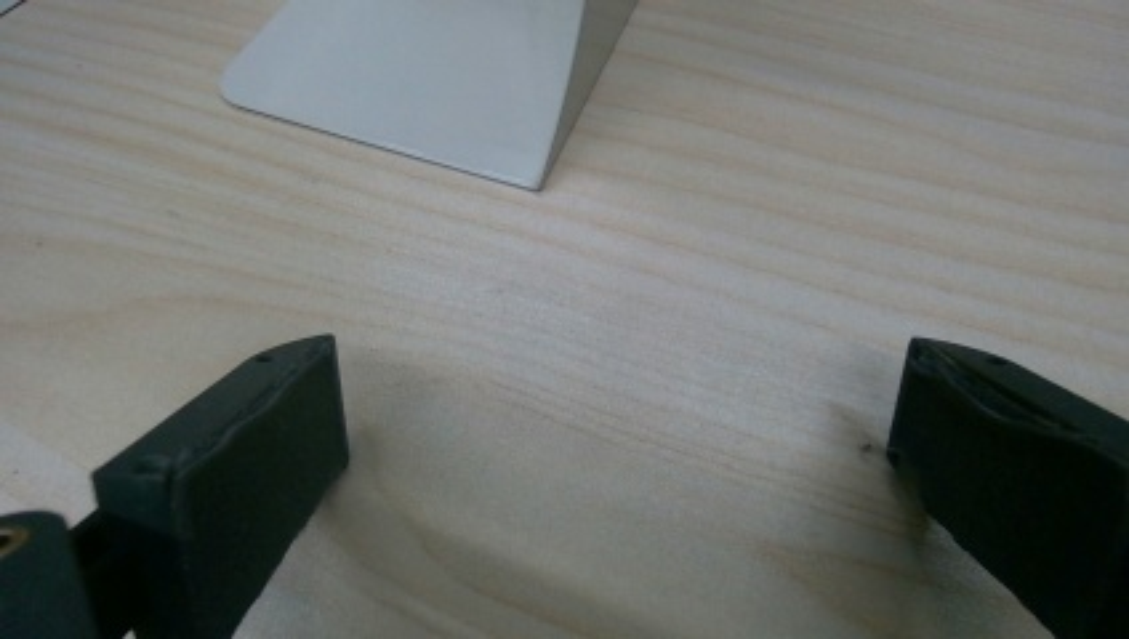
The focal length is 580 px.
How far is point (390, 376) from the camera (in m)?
0.107
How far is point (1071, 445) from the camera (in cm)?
6.2
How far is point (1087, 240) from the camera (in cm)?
12.0
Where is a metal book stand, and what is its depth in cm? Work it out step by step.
Pixel: (427, 81)
Opposite edges: (225, 95), (587, 95)
Apparent span = 587 − 225 = 362 px
Real span ≈ 8.7 cm
Depth = focal length × real span / apparent span = 580 × 8.7 / 362 = 13.9 cm
